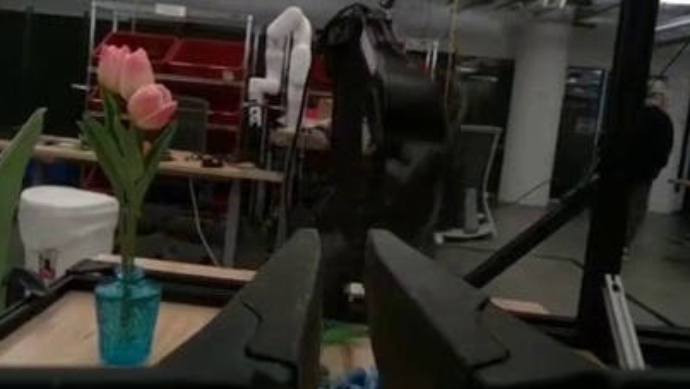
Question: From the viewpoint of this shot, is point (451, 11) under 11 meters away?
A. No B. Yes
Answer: B

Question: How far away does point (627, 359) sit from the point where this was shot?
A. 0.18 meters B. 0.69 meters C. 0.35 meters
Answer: B

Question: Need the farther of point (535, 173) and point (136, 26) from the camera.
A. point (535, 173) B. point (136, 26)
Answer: A

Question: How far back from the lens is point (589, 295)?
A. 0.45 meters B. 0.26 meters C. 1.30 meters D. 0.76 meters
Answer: D

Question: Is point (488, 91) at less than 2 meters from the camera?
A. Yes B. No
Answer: B

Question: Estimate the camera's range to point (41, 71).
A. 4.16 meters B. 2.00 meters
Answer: A

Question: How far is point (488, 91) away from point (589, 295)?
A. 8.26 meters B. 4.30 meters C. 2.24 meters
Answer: B

